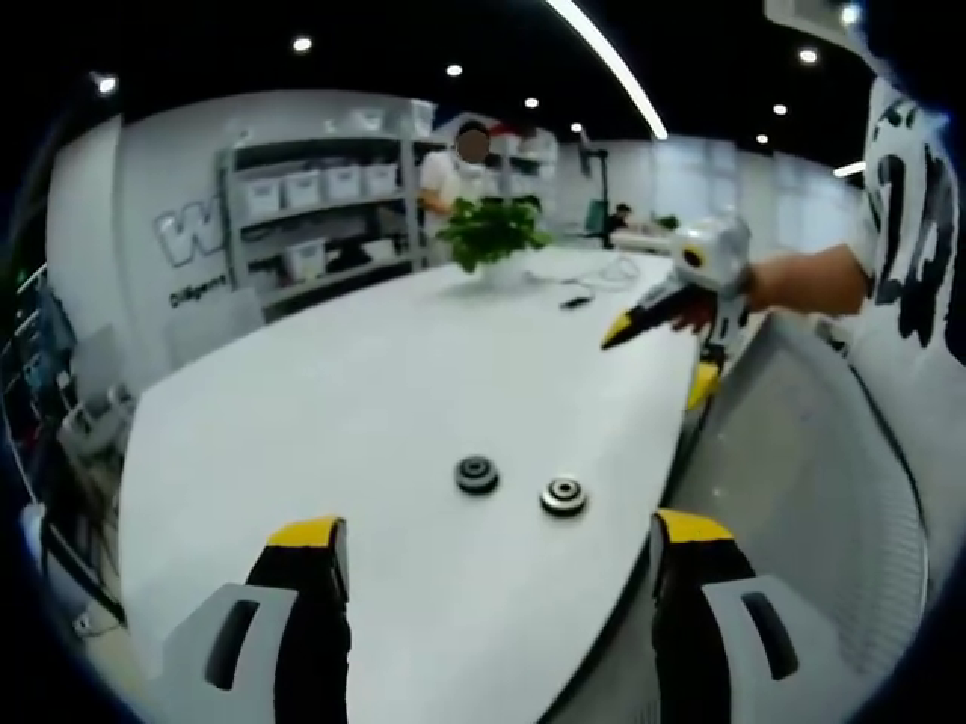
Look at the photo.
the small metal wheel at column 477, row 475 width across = 4.1 centimeters
